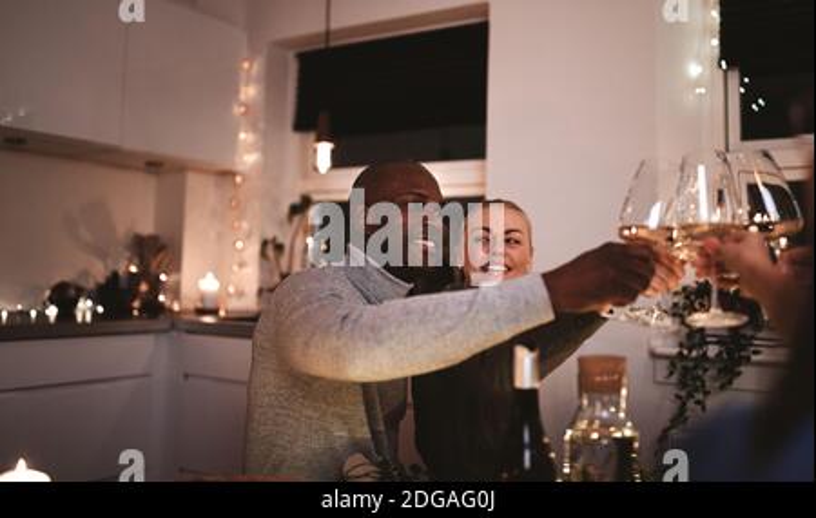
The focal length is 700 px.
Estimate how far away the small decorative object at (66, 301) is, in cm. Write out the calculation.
Edge pixels: (66, 280), (66, 322)
Actual size: about 15.0 cm
Size in the image = 322 - 280 = 42 px
Depth = focal length * actual size / size in the image = 700 * 15.0 / 42 = 250.0 cm
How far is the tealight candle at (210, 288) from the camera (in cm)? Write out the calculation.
Edge pixels: (208, 271), (208, 309)
Actual size: about 15.4 cm
Size in the image = 309 - 271 = 38 px
Depth = focal length * actual size / size in the image = 700 * 15.4 / 38 = 283.7 cm
